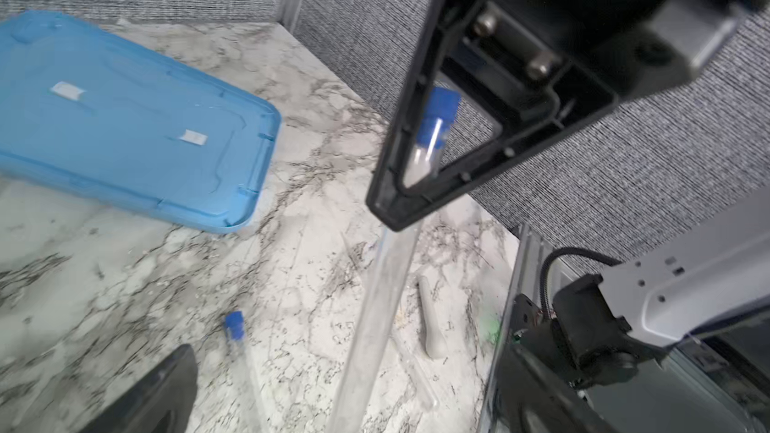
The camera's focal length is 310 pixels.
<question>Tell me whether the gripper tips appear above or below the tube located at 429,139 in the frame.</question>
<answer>The gripper tips appear below the tube located at 429,139 in the frame.</answer>
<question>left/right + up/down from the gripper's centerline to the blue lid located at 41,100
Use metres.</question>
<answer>Go 0.324 metres left and 0.017 metres up.</answer>
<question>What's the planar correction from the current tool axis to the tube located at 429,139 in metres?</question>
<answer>Approximately 0.030 metres right and 0.054 metres up.</answer>
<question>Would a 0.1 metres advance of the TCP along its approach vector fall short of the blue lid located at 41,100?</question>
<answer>yes</answer>
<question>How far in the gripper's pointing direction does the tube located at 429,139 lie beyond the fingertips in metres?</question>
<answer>Approximately 0.040 metres.</answer>
